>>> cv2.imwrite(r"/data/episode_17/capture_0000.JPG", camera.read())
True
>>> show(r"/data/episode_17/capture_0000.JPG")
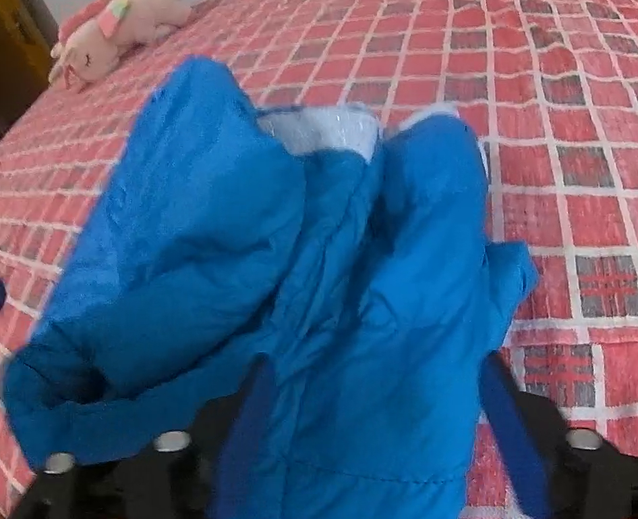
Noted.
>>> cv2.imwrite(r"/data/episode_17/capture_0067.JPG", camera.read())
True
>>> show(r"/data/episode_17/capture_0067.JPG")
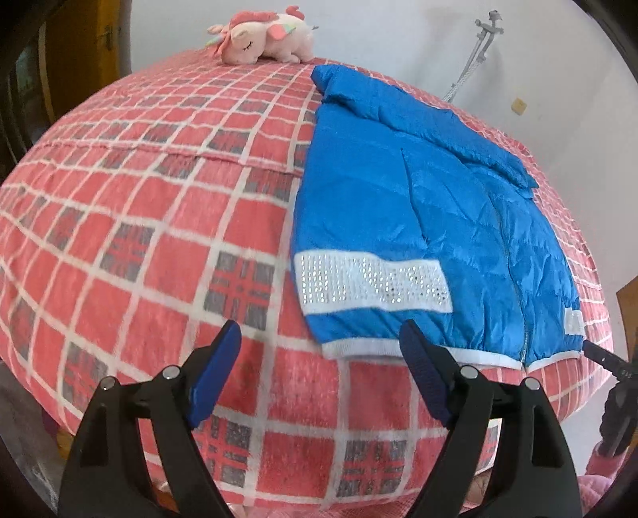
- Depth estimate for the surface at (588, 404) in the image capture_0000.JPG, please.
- 18.2 cm
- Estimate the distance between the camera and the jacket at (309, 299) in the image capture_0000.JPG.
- 18.3 cm
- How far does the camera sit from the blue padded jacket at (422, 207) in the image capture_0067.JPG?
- 21.2 cm
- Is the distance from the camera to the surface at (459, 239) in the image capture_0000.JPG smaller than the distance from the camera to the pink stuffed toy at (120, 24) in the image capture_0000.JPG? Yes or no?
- Yes
